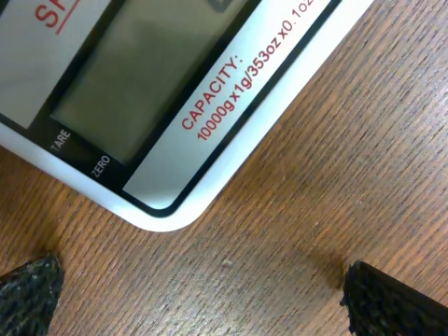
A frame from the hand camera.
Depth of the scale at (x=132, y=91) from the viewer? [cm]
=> 6.8 centimetres
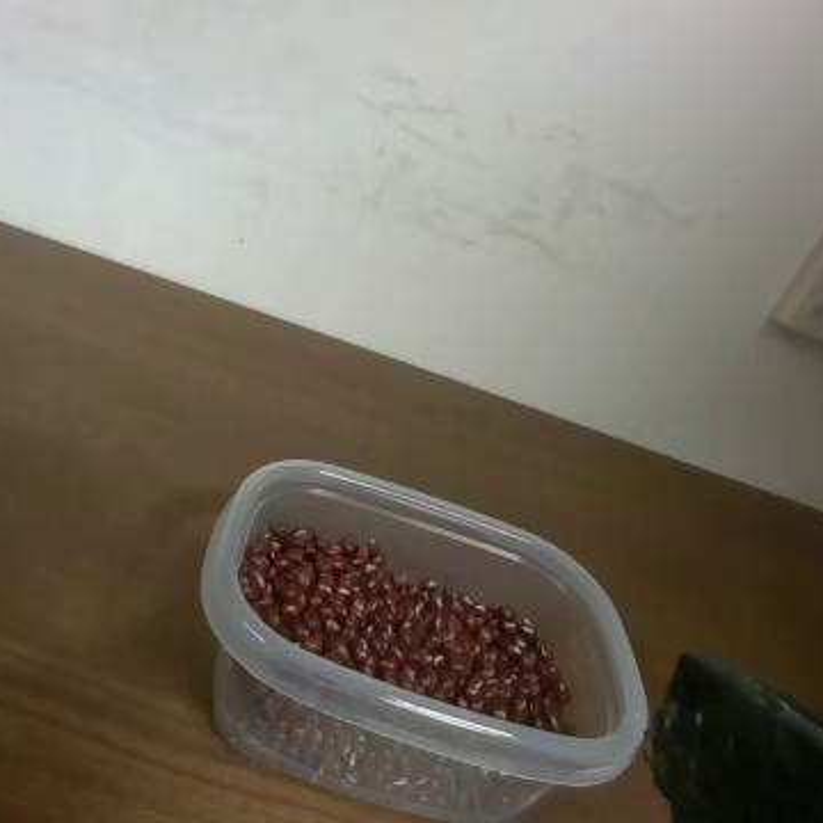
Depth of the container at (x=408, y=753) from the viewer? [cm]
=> 24.5 centimetres
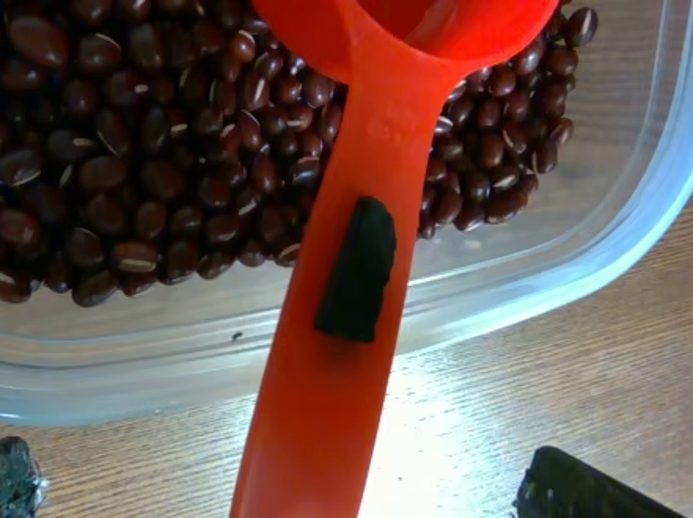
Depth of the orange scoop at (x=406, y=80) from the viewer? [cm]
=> 7.2 centimetres
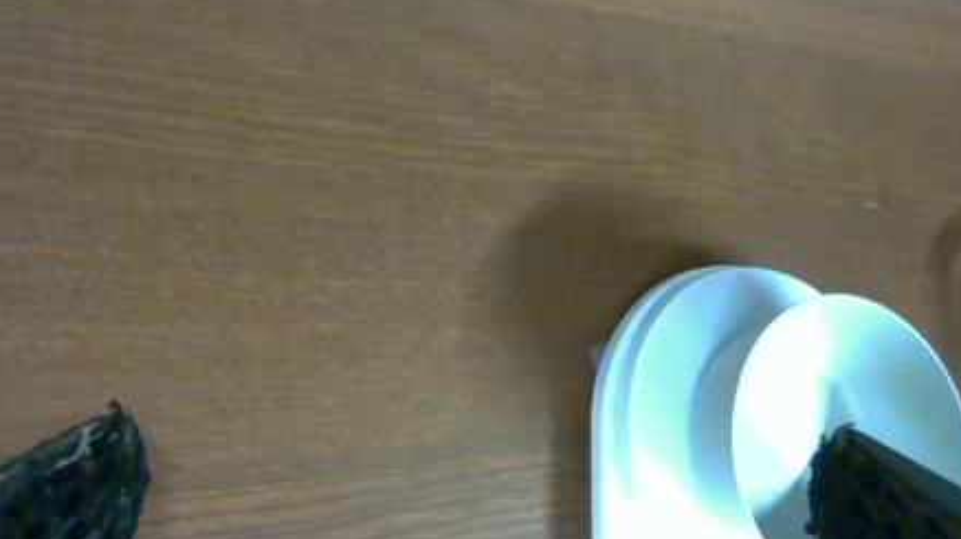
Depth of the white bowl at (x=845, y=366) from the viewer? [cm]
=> 32.3 centimetres
